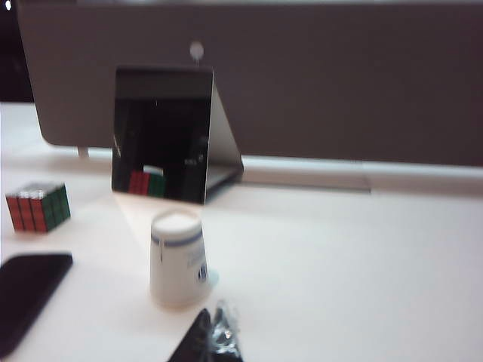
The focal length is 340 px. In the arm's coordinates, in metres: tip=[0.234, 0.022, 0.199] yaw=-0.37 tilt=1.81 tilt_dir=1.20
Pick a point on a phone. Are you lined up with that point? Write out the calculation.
Phone: at (31, 277)
Where the gripper would land, going straight down: below the picture
Error right in the picture ≈ -0.246 m
Error up in the picture ≈ 0.261 m
Picture right, in the arm's axes = (cos(yaw), sin(yaw)) = (cos(-0.37), sin(-0.37)) = (0.932, -0.362)
Picture up, in the arm's axes = (-sin(yaw), cos(yaw)) = (0.362, 0.932)
Move = error right × picture right + error up × picture up = -0.246 × (0.932, -0.362) + 0.261 × (0.362, 0.932) = (-0.135, 0.332) m
Goal = tip + move = (0.234, 0.022) + (-0.135, 0.332) = (0.099, 0.354) m
Length of the move = √((-0.135)² + 0.332²) = 0.358 m
Lined up (within 0.02 m)? 0.358 ≥ 0.02, so no
